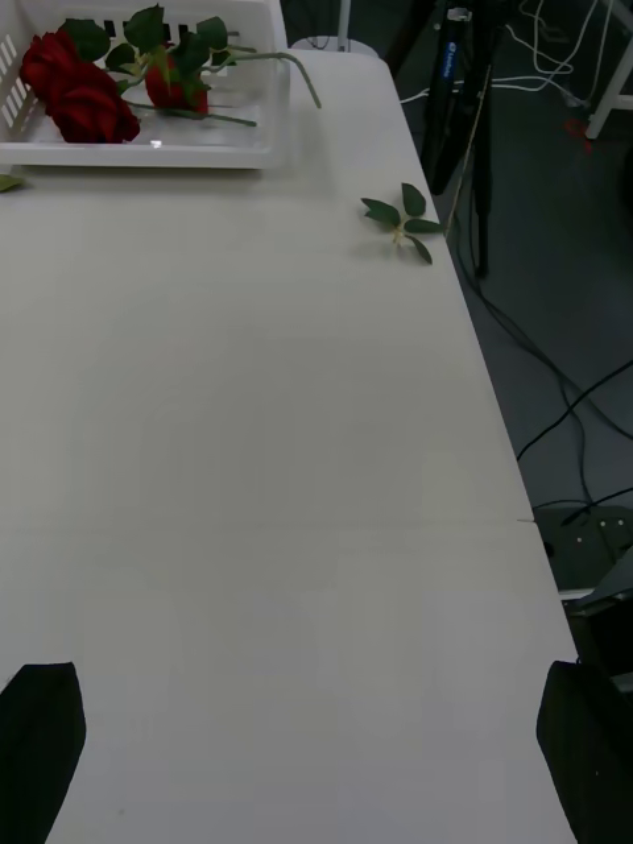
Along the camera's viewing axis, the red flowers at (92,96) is 592 mm out.
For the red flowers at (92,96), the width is 87 mm.
